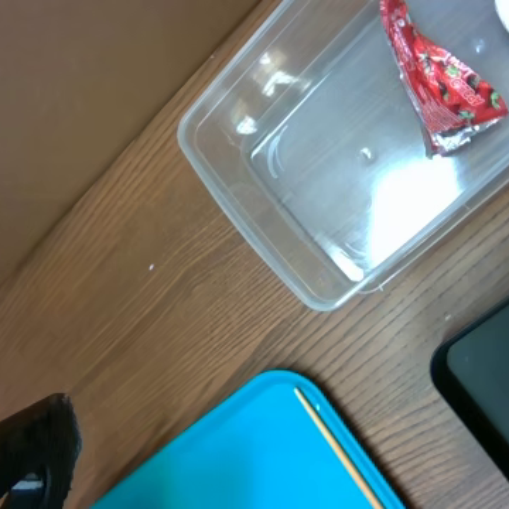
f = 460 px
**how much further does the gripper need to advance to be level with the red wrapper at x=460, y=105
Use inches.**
12.0

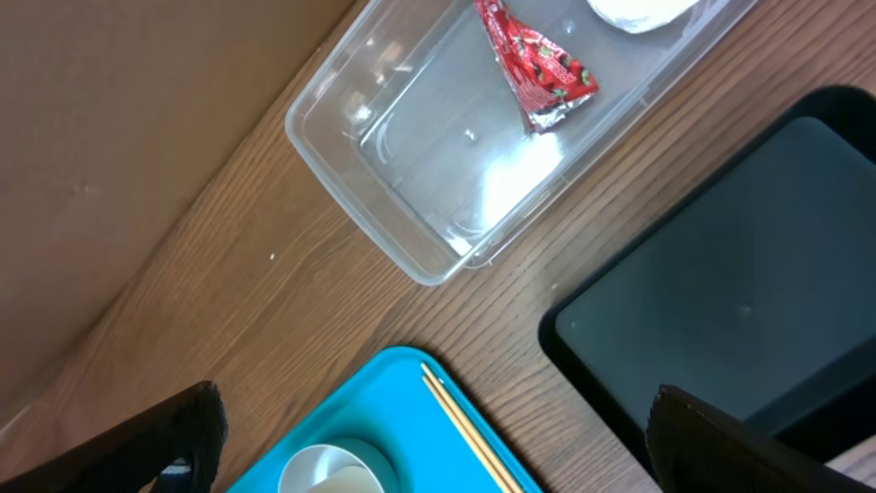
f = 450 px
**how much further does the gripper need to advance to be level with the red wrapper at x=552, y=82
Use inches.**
12.3

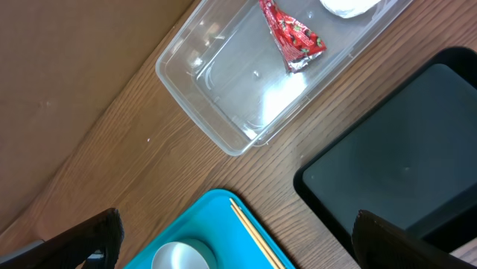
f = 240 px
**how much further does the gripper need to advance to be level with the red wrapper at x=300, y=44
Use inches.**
12.5

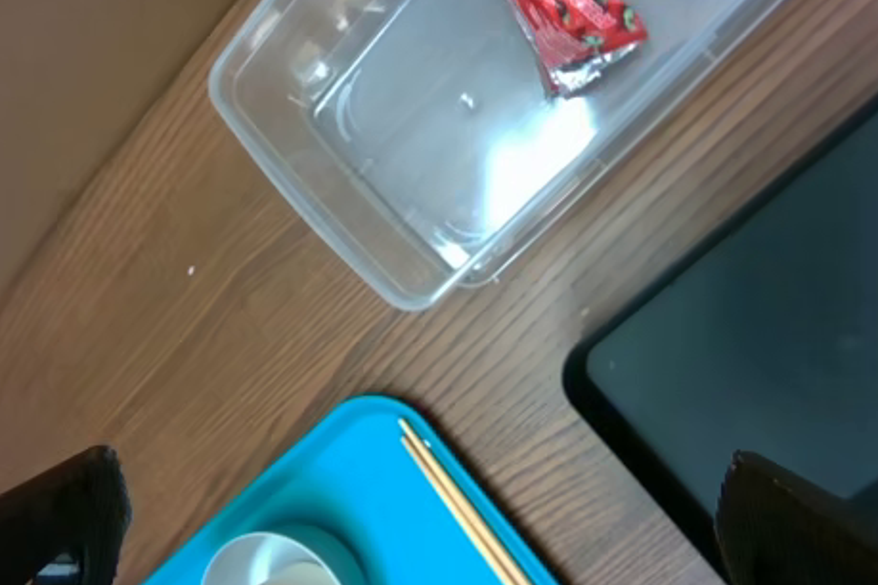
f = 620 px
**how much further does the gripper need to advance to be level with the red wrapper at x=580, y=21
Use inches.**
12.4

